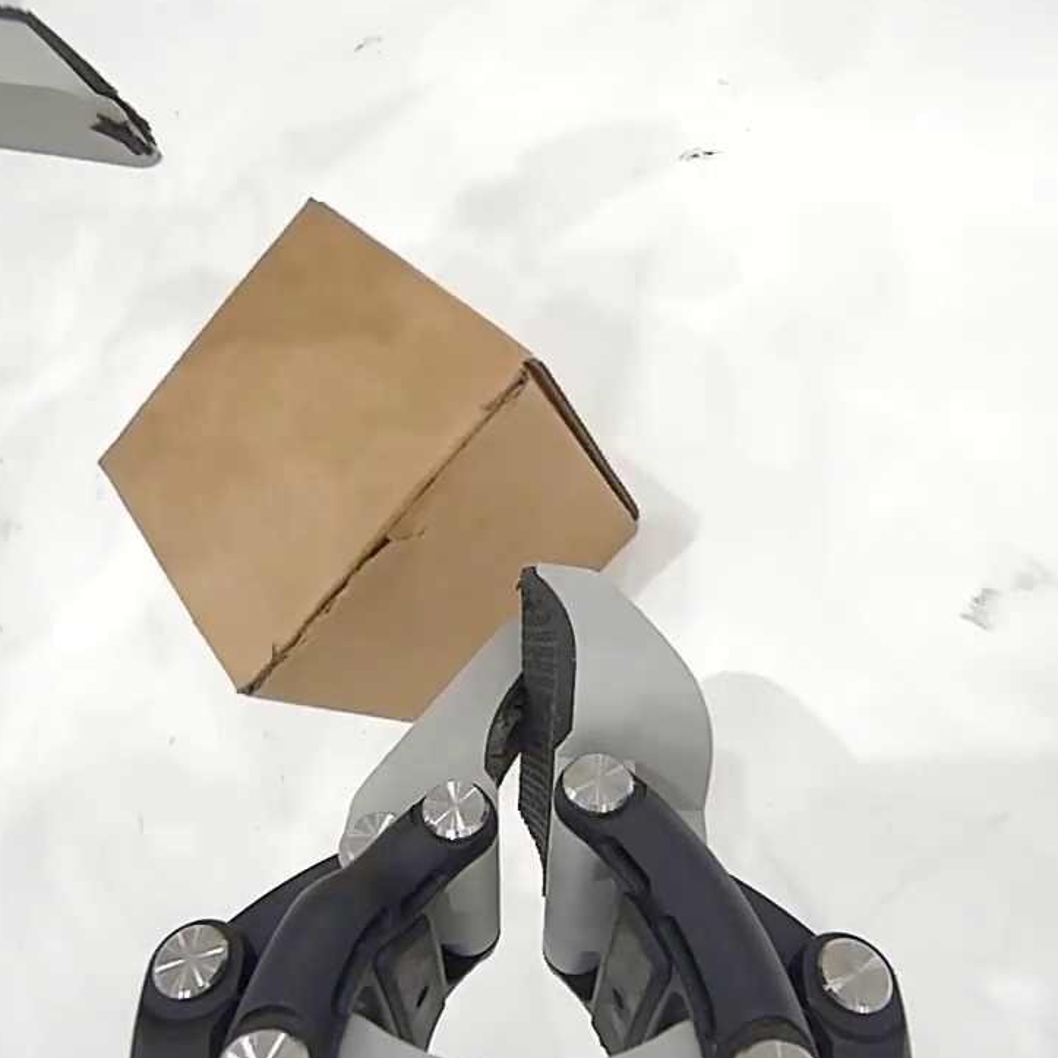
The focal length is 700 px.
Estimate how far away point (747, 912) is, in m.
0.071
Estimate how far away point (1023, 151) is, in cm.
17.4
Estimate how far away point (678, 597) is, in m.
0.185
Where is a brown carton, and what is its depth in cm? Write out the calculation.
Pixel: (344, 480)
Edges: (185, 603), (511, 339)
Span in the image = sqrt((511 - 185)^2 + (603 - 339)^2) = 419 px
True span ≈ 8.2 cm
Depth = focal length * true span / span in the image = 700 * 8.2 / 419 = 13.7 cm
